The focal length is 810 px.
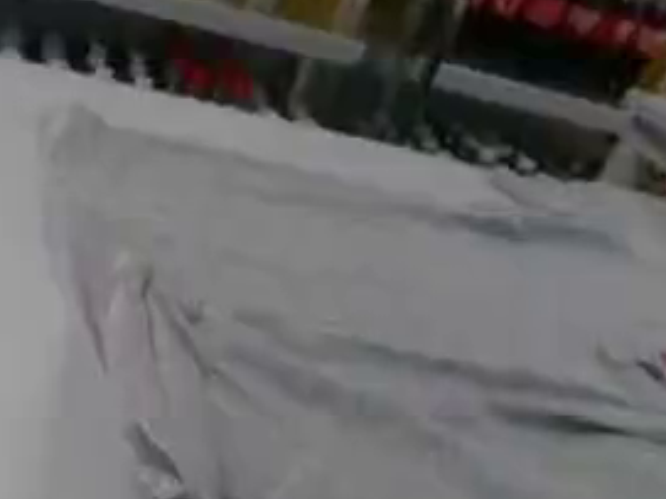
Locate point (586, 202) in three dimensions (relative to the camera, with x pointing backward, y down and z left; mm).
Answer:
(-670, -33, -184)

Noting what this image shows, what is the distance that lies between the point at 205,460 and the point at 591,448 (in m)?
0.174

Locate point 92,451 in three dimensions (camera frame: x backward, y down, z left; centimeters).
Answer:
(-23.4, 6.1, 7.3)

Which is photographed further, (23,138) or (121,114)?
(121,114)

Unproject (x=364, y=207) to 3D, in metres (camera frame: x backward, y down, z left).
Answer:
(-0.494, -0.024, -0.016)

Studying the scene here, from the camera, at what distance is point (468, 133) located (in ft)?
5.363

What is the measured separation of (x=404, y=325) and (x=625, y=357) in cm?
12.3

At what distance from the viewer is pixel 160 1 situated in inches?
48.41

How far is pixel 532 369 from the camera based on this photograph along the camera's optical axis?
1.221 feet

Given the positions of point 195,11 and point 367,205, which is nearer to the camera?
point 367,205

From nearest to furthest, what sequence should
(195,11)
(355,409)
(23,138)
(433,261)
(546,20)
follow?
(355,409) < (23,138) < (433,261) < (195,11) < (546,20)

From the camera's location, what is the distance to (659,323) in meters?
0.502

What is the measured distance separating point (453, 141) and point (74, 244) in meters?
1.316

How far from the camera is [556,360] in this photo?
0.406 meters

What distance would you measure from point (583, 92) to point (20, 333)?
138.8 cm

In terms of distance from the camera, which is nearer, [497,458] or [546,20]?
[497,458]

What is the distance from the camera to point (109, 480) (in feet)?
0.742

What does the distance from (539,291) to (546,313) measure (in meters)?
0.026

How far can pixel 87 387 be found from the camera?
0.259 meters

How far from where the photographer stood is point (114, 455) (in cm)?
23.6

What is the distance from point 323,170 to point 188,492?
0.335m

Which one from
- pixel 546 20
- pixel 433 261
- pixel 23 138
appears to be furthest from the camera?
pixel 546 20

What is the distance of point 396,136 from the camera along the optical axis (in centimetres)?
136.7
